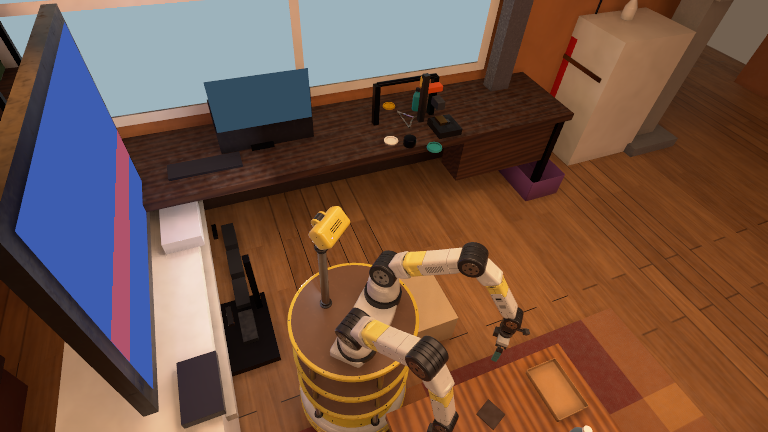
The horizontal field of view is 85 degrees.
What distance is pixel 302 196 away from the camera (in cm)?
364.1

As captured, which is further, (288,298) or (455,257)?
(288,298)

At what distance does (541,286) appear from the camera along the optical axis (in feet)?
10.254

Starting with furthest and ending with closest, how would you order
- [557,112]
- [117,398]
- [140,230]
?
[557,112] > [140,230] > [117,398]

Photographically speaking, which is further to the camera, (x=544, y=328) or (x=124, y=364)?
(x=544, y=328)

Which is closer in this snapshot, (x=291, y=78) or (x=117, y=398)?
(x=117, y=398)

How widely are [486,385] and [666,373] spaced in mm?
1419

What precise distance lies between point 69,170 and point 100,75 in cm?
132.8

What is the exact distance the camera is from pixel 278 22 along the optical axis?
2663 millimetres

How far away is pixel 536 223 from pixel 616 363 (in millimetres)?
1247

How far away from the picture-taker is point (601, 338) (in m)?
2.832

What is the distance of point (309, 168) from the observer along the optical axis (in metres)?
2.710

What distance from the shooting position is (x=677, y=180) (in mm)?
4071

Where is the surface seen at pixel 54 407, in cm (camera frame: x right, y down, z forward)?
(-185.1, 107.6, 237.3)

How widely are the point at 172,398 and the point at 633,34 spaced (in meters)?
4.013

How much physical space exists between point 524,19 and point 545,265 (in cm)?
185.5

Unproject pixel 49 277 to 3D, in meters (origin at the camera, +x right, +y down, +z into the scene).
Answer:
(-0.934, 0.172, 1.180)

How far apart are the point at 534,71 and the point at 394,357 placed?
10.894ft

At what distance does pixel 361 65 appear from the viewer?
121.86 inches

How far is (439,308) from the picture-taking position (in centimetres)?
266.1

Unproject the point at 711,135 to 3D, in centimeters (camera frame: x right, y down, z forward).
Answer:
(360.1, -88.5, 464.5)

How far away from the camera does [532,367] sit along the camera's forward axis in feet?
7.044

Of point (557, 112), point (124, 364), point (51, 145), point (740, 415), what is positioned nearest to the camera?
point (51, 145)
